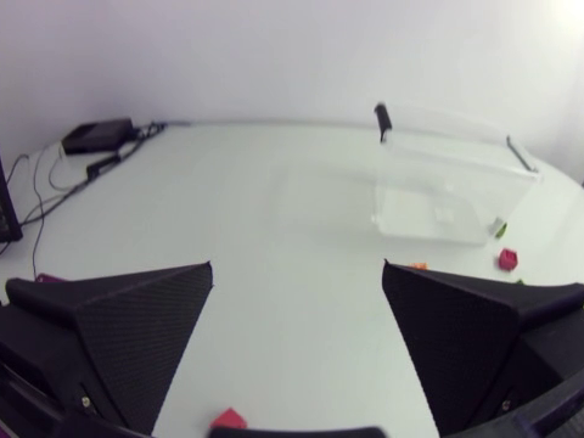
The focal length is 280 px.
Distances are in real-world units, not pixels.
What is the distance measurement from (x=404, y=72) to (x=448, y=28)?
0.630 ft

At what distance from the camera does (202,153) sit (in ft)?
2.096

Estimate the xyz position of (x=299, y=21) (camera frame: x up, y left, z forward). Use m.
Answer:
(0.489, -0.018, 0.557)

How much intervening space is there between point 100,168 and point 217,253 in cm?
46.3

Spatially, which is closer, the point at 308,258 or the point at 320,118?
the point at 308,258

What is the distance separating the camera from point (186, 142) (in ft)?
2.239

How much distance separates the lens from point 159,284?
7.0 cm

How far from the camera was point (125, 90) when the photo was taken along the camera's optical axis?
0.679m

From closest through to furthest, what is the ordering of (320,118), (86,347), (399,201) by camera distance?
1. (86,347)
2. (399,201)
3. (320,118)

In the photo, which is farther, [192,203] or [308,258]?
[192,203]

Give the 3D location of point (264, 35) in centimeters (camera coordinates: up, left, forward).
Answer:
(46.3, 7.2, 58.7)

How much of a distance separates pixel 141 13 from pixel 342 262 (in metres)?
0.796

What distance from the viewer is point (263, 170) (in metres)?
0.587

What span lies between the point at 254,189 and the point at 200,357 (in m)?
0.336

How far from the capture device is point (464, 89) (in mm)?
642

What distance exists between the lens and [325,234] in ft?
1.499

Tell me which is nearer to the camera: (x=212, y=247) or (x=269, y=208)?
(x=212, y=247)

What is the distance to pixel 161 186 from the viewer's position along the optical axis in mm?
544

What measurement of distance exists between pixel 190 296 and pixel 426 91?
81.5 cm

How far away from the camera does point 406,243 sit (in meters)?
0.439

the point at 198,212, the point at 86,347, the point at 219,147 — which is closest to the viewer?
the point at 86,347

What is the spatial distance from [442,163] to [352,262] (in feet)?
0.647

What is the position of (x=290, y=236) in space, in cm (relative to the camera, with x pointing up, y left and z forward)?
(-2.9, 0.3, 45.2)
